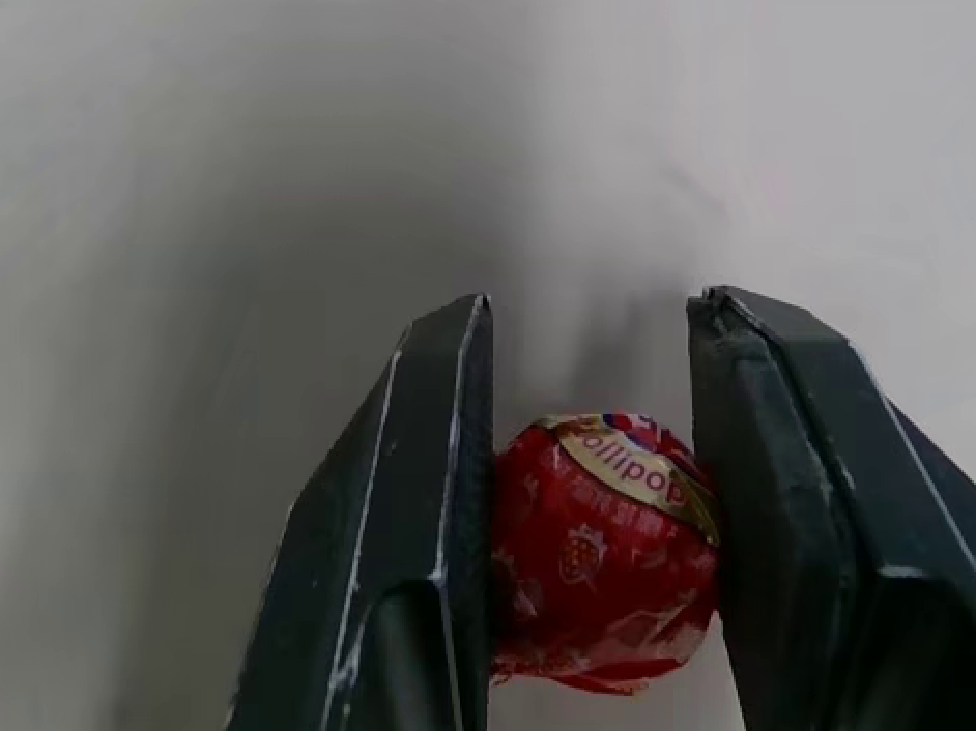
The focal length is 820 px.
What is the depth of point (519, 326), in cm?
11.4
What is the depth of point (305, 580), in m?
0.060
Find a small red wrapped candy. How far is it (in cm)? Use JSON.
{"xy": [606, 545], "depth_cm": 7.6}
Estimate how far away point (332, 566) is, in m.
0.060
